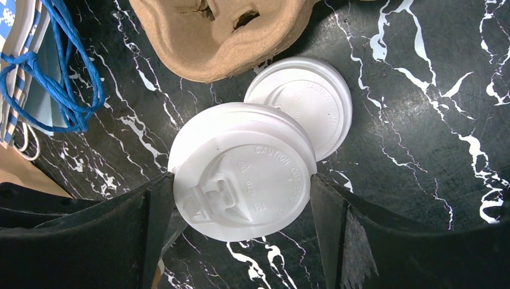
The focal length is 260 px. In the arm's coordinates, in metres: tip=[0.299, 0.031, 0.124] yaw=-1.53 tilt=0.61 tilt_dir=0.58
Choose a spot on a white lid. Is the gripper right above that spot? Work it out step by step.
White lid: pixel (300, 85)
Going straight down, the gripper lands at: (241, 178)
Offset right in the picture ≈ 0.019 m
Offset up in the picture ≈ 0.044 m
Picture right, in the arm's axes = (cos(yaw), sin(yaw)) = (cos(-1.53), sin(-1.53)) = (0.041, -0.999)
Picture up, in the arm's axes = (-sin(yaw), cos(yaw)) = (0.999, 0.041)
Move = offset right · picture right + offset up · picture up = 0.019 · (0.041, -0.999) + 0.044 · (0.999, 0.041) = (0.045, -0.017) m
New position = tip + move = (0.299, 0.031) + (0.045, -0.017) = (0.344, 0.014) m
Length of the move = √(0.045² + (-0.017)²) = 0.048 m
Lined up (within 0.02 m)? 0.048 ≥ 0.02, so no
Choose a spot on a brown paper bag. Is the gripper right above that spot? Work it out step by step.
Brown paper bag: pixel (20, 173)
Going straight down, the gripper lands at: (241, 178)
Offset right in the picture ≈ -0.416 m
Offset up in the picture ≈ -0.110 m
Picture right, in the arm's axes = (cos(yaw), sin(yaw)) = (cos(-1.53), sin(-1.53)) = (0.041, -0.999)
Picture up, in the arm's axes = (-sin(yaw), cos(yaw)) = (0.999, 0.041)
Move = offset right · picture right + offset up · picture up = -0.416 · (0.041, -0.999) + (-0.110) · (0.999, 0.041) = (-0.127, 0.411) m
New position = tip + move = (0.299, 0.031) + (-0.127, 0.411) = (0.172, 0.442) m
Length of the move = √((-0.127)² + 0.411²) = 0.430 m
Lined up (within 0.02 m)? 0.430 ≥ 0.02, so no
